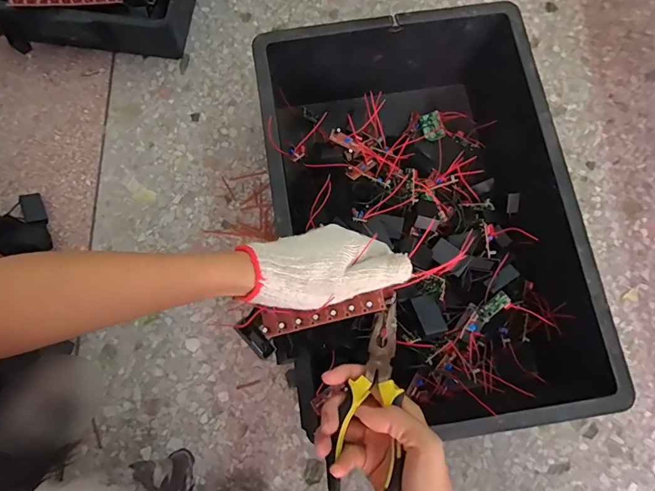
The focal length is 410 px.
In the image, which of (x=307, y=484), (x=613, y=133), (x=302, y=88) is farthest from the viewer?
(x=613, y=133)

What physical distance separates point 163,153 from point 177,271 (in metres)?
0.450

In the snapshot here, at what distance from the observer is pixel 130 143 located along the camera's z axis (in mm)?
675

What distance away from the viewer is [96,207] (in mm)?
649

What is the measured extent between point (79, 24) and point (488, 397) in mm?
788

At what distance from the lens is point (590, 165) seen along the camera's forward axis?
2.323 ft

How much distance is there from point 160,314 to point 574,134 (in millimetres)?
744

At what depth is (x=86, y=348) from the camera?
0.602 meters

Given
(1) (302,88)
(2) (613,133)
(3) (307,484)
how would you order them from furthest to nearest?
(2) (613,133)
(1) (302,88)
(3) (307,484)

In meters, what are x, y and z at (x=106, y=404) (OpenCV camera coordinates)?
(-0.319, 0.228, 0.587)

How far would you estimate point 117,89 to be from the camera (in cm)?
69.6

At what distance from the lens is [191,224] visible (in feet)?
2.136

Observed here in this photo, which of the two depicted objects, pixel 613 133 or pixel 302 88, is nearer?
pixel 302 88

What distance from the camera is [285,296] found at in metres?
0.329

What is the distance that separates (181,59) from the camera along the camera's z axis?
71.4 cm

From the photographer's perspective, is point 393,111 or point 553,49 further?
point 553,49

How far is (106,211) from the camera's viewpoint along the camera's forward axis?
0.649m

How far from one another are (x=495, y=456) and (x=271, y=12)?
814mm

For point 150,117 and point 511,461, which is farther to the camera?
point 150,117

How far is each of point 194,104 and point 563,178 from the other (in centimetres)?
57.0

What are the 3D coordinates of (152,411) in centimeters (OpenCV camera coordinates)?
(-25.4, 23.9, 59.1)

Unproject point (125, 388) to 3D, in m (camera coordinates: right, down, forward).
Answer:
(-0.295, 0.208, 0.595)

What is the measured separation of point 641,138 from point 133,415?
3.048 feet
